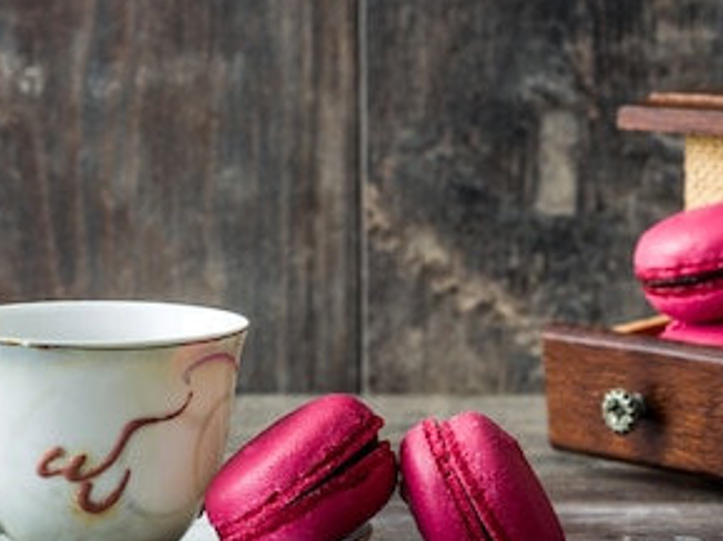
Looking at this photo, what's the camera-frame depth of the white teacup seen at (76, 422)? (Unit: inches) about 32.4 in
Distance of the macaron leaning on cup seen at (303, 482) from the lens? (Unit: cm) about 84.0 cm
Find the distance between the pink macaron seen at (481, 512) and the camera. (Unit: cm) about 84.7 cm
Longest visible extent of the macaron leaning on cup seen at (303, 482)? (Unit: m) about 0.044 m
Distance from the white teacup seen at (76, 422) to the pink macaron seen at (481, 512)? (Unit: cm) about 9.6 cm
